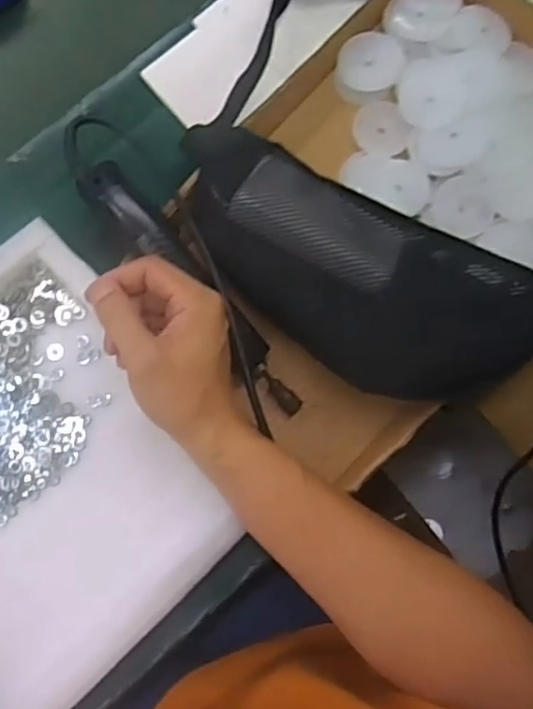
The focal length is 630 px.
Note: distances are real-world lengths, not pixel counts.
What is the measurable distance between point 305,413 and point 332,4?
1.190ft

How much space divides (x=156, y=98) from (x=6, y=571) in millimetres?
425

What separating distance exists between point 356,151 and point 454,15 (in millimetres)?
138

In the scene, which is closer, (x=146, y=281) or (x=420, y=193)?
(x=146, y=281)

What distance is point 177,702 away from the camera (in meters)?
0.537

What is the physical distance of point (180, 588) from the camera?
45.0 centimetres

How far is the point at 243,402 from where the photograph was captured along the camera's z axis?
48.6cm

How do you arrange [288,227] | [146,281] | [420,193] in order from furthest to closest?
1. [420,193]
2. [288,227]
3. [146,281]

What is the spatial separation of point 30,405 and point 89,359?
0.060 metres

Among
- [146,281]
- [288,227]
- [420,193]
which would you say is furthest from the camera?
[420,193]

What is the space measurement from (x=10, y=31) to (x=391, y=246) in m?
0.397

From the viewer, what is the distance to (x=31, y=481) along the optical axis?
1.510 ft

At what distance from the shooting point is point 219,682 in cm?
54.1

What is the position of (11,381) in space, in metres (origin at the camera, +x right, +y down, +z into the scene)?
(-0.205, 0.022, 0.470)

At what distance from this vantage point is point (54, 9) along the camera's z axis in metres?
0.586

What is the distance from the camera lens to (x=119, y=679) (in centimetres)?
45.8

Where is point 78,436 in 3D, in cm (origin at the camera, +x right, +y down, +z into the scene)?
(-15.2, 6.6, 47.5)

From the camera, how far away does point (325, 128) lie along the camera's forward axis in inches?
23.07

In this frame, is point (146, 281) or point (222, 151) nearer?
point (146, 281)

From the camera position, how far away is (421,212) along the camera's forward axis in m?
0.572

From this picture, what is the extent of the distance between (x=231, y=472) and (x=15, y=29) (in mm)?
459

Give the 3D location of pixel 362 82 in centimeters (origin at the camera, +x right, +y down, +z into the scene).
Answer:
(7.4, -23.0, 58.7)

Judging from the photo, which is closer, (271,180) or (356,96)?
(271,180)
